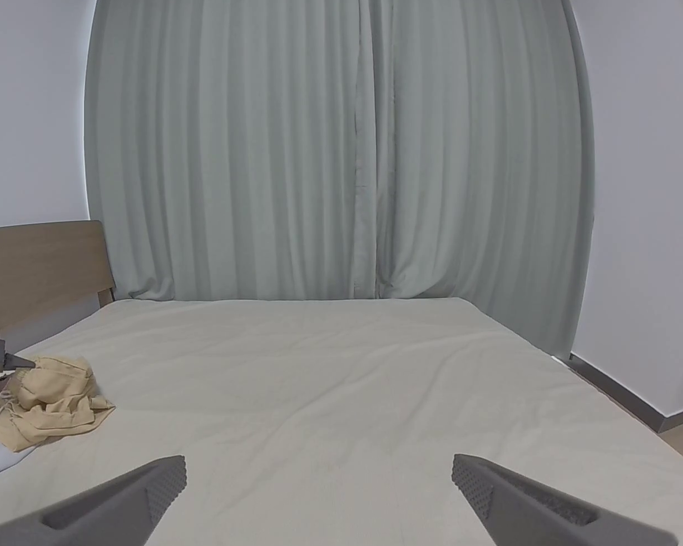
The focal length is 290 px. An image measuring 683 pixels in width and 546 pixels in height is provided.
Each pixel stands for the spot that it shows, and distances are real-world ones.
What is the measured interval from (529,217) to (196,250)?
1.776 meters

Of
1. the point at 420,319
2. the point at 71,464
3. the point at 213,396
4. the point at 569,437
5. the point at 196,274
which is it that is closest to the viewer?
the point at 71,464

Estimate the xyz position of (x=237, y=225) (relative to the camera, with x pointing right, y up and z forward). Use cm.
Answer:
(-52.7, 25.1, 142.1)

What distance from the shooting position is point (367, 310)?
49.78 inches

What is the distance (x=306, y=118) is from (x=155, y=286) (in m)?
1.188

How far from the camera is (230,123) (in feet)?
4.331

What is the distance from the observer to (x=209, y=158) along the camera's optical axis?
4.316ft

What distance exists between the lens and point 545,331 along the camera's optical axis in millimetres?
1504

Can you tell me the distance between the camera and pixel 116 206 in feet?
4.197

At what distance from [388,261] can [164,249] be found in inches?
47.14

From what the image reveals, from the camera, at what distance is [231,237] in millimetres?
1427

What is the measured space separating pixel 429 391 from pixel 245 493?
459 millimetres

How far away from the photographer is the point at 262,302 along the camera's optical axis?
1.395 m

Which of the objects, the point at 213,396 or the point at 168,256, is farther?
the point at 168,256

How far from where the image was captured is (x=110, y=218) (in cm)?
127.8

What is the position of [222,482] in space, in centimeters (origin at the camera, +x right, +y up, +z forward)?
(-18.0, -31.8, 34.8)

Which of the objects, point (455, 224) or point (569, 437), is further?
point (455, 224)

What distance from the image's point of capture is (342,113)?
4.386 ft

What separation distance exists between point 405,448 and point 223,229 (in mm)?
1312

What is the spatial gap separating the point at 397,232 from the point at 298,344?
0.821m

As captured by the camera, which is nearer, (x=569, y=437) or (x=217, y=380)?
(x=569, y=437)

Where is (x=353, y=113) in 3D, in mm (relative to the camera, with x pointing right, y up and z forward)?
(66, 774, 1336)

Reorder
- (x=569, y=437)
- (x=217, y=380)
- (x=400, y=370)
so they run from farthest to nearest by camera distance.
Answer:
(x=400, y=370) → (x=217, y=380) → (x=569, y=437)
